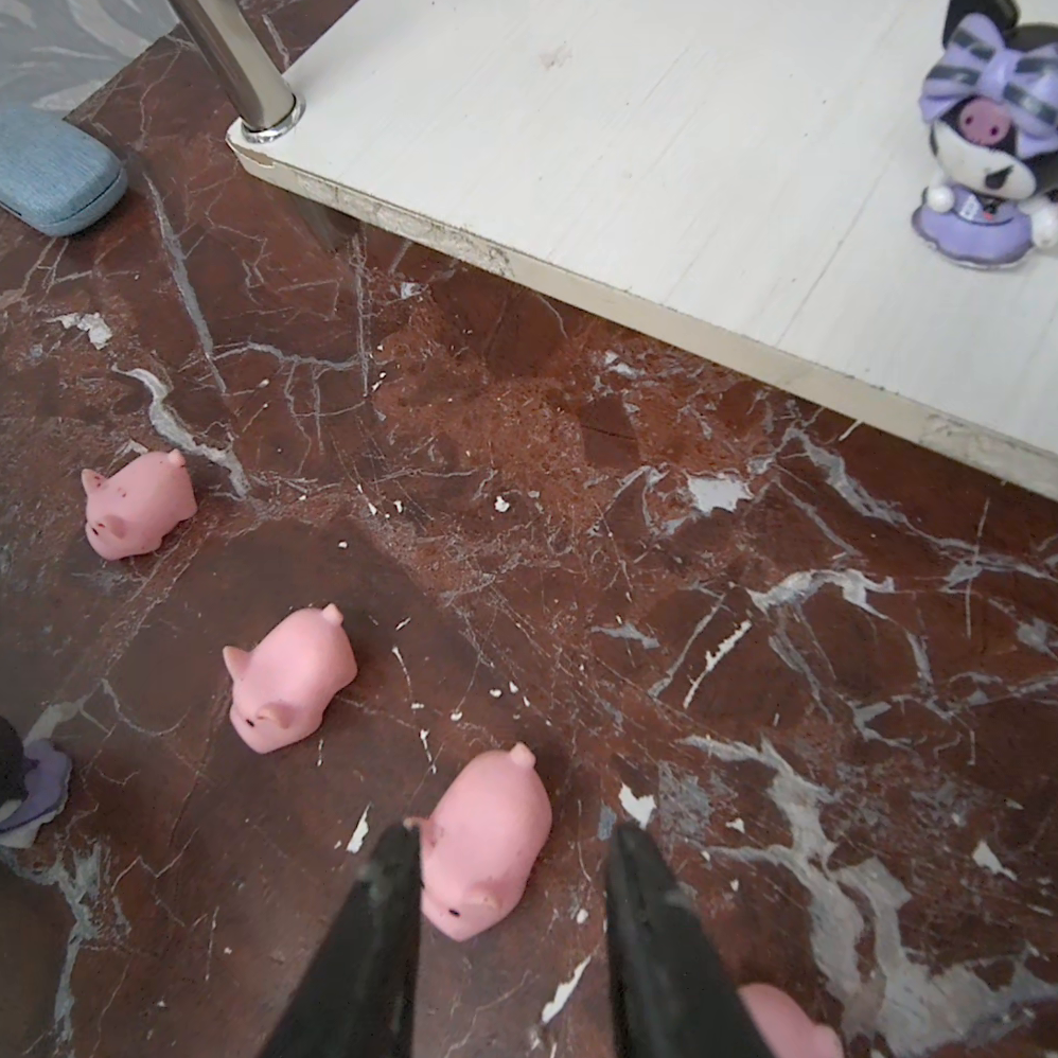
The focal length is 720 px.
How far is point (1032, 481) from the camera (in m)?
0.17
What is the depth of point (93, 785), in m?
0.26
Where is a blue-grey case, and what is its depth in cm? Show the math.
Pixel: (24, 155)
Endpoints: (7, 208), (69, 125)
Size in the image = sqrt((69 - 7)^2 + (208 - 125)^2) = 104 px
True size: about 6.1 cm
Depth = focal length * true size / size in the image = 720 * 6.1 / 104 = 42.2 cm
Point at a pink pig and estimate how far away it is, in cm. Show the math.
Pixel: (138, 504)
Endpoints: (127, 465), (150, 551)
Size in the image = sqrt((150 - 127)^2 + (551 - 465)^2) = 89 px
True size: about 3.4 cm
Depth = focal length * true size / size in the image = 720 * 3.4 / 89 = 27.5 cm
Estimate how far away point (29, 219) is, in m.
0.43
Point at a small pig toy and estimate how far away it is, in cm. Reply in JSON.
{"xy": [491, 822], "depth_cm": 19.6}
